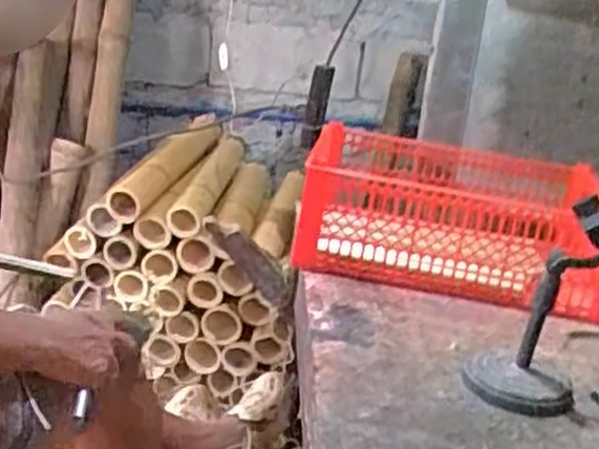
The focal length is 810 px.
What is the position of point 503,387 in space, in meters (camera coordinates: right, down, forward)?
(0.201, 0.161, 0.796)

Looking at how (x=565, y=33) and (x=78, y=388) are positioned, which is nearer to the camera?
(x=78, y=388)

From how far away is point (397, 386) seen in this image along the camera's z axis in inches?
31.36

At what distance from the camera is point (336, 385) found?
2.603 feet

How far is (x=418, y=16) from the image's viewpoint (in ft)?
6.04

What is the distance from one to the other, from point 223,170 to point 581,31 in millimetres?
762

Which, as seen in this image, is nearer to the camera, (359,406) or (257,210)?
(359,406)

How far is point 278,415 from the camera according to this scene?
4.424ft

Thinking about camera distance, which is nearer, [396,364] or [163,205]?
[396,364]

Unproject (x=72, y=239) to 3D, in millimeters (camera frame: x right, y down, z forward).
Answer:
(-424, 28, 1509)

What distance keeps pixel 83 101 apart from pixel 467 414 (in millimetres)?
1221

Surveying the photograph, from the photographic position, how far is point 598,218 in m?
0.77

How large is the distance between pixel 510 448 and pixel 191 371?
0.94 metres

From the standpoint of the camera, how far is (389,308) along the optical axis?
97.6 cm

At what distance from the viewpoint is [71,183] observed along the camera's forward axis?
5.592 ft

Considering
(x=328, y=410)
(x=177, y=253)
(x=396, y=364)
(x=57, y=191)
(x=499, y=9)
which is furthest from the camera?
(x=57, y=191)

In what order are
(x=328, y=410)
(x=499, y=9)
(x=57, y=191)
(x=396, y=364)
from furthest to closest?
(x=57, y=191) > (x=499, y=9) > (x=396, y=364) > (x=328, y=410)

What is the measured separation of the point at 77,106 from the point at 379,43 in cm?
71.4

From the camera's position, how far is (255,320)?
1474mm

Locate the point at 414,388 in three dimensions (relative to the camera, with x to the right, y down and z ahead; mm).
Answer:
(114, 163, 800)

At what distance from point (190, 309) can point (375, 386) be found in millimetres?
778

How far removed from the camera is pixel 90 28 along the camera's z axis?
6.009ft

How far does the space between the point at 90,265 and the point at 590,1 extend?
0.97 metres
